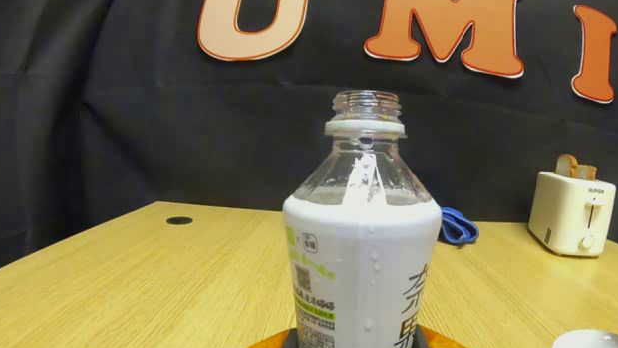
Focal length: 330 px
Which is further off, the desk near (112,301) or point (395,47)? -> Point (395,47).
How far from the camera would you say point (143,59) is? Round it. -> ~26 in.
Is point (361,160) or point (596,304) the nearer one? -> Point (361,160).
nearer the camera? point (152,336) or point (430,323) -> Point (152,336).
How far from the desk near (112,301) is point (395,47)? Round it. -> ~25 in.
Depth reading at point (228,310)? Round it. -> ~11 in.
